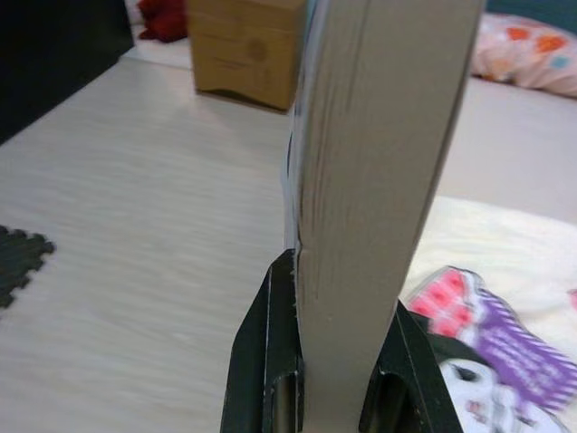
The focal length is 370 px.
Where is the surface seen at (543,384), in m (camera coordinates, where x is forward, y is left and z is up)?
(0.368, -0.256, -0.169)

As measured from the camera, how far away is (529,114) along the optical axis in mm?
823

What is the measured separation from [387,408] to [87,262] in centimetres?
103.9

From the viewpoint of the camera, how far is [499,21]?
3.108 ft

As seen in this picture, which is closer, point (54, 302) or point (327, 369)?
point (327, 369)

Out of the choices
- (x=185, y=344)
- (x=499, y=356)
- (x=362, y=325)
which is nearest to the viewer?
(x=362, y=325)

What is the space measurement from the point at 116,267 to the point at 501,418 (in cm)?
88.4

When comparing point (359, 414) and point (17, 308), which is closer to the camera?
point (359, 414)

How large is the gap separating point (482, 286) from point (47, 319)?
909 mm

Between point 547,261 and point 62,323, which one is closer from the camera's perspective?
point 547,261

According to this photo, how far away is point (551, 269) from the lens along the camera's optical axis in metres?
0.421

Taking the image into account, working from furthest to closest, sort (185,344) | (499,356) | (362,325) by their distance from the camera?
1. (185,344)
2. (499,356)
3. (362,325)

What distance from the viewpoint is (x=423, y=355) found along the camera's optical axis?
6.8cm

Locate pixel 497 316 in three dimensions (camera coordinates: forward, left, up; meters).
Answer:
(0.401, -0.231, -0.110)

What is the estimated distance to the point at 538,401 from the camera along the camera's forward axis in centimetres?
36.1

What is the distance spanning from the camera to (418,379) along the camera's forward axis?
0.064 metres

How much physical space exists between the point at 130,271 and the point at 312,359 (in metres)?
0.977

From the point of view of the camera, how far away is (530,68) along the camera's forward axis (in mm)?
936

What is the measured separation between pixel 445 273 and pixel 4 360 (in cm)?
92.0

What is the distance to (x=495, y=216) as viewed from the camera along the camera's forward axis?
19.42 inches

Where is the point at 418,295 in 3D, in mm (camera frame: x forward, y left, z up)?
(435, -155, -94)

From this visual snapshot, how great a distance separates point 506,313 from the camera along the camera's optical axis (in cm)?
40.2

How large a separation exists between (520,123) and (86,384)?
110.1cm
